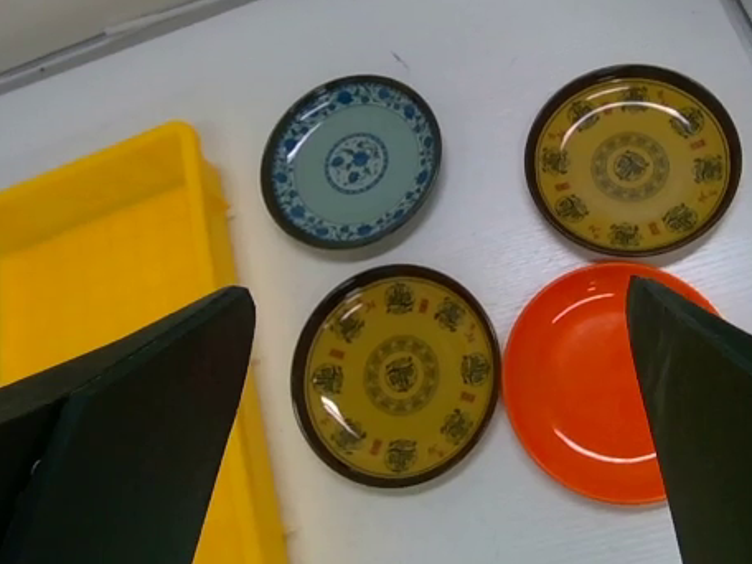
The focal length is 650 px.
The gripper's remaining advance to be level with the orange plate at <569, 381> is 10.8 cm.
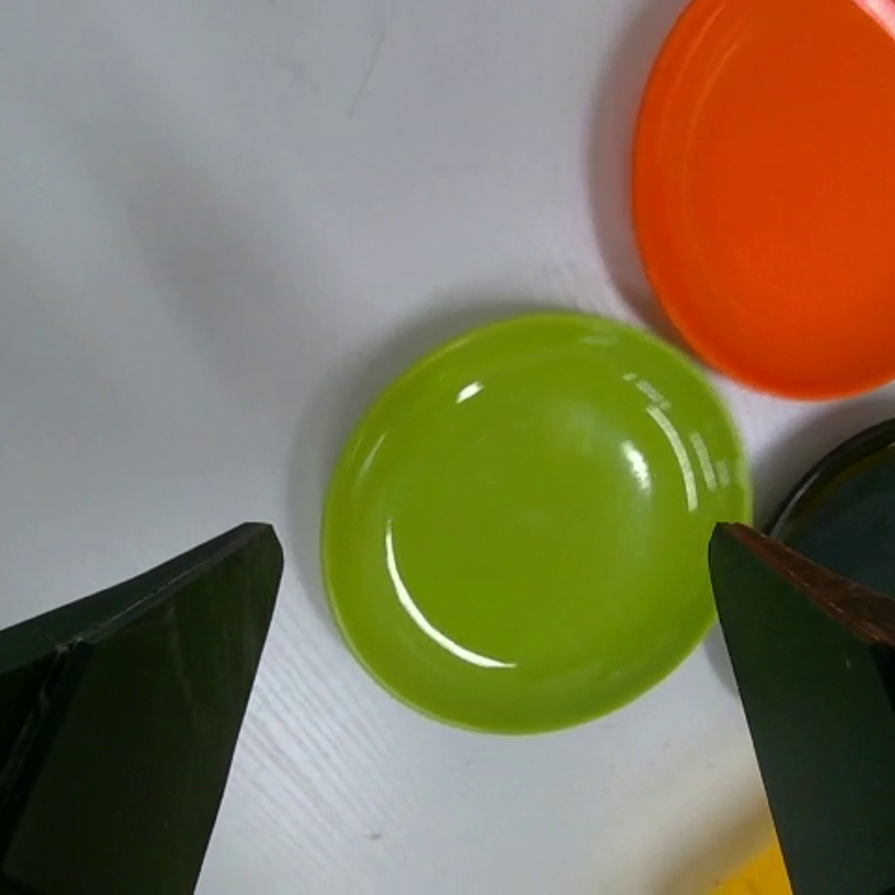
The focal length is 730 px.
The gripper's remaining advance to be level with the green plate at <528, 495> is 6.9 cm.
